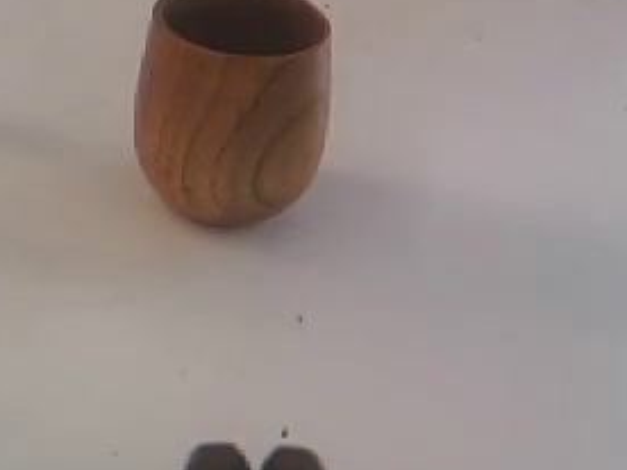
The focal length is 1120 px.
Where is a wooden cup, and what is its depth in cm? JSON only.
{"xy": [232, 101], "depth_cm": 39.4}
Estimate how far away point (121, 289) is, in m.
0.41
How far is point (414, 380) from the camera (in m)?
0.38
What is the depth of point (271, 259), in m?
0.43
